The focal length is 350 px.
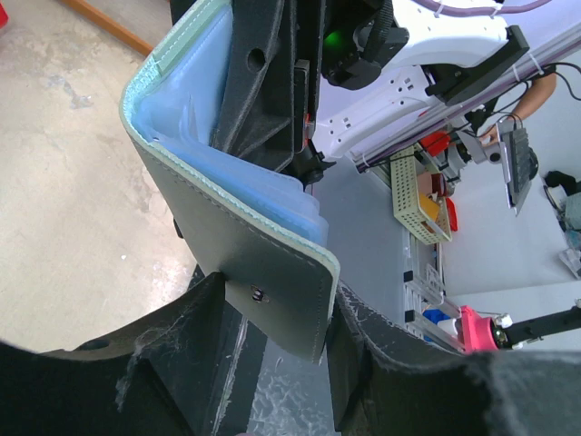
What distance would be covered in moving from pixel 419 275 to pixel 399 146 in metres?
0.365

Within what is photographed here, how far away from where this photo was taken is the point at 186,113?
0.120 metres

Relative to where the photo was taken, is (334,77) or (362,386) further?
(334,77)

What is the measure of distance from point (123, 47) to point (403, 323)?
0.818 m

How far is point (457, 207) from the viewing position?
335.3 centimetres

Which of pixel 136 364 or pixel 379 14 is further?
pixel 379 14

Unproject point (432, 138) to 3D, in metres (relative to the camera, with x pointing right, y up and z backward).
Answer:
(0.448, 0.269, -1.145)

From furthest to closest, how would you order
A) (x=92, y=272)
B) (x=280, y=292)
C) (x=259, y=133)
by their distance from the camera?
(x=92, y=272), (x=259, y=133), (x=280, y=292)

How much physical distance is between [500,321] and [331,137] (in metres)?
0.794

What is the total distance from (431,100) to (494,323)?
790 millimetres

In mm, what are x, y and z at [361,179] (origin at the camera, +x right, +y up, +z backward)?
(185, 115, -980)

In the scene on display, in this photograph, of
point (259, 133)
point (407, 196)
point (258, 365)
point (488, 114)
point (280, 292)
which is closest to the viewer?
point (280, 292)

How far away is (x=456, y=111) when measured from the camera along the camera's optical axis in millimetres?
808

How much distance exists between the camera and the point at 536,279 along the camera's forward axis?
2.514 metres

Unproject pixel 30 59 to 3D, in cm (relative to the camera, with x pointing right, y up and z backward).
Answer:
(-34.9, 21.3, -46.0)

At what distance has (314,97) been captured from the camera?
196 mm

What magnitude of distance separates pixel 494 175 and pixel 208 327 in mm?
3631

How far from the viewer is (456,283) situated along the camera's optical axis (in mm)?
2968

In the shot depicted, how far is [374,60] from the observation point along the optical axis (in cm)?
28.4

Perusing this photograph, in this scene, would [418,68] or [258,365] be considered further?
[258,365]

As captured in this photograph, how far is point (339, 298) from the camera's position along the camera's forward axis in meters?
0.112

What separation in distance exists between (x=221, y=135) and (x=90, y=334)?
0.356 metres

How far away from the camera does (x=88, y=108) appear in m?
0.493
